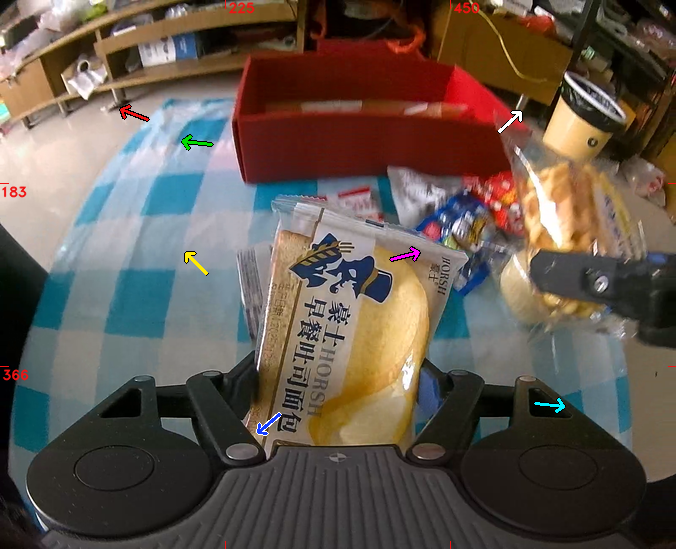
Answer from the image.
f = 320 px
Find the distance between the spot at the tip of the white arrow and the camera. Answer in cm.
88.2 cm
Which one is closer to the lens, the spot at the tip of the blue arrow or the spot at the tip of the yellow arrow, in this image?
the spot at the tip of the blue arrow
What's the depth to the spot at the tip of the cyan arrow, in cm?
6.7 cm
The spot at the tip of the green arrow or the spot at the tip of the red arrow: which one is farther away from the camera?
the spot at the tip of the red arrow
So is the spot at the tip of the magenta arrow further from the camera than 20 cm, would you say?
no
